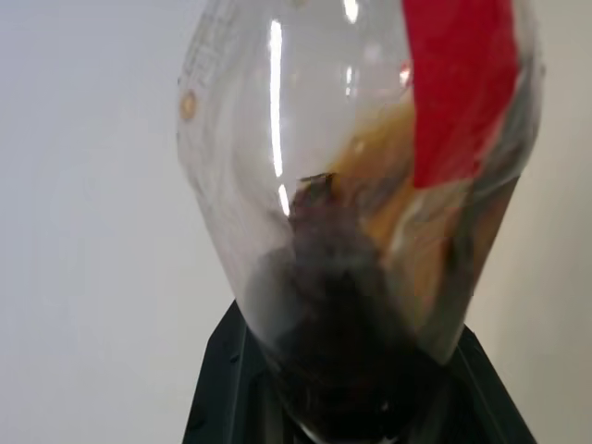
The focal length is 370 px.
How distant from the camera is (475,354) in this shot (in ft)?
0.234

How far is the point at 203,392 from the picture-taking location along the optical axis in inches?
2.36

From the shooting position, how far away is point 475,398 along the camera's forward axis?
6.2 cm
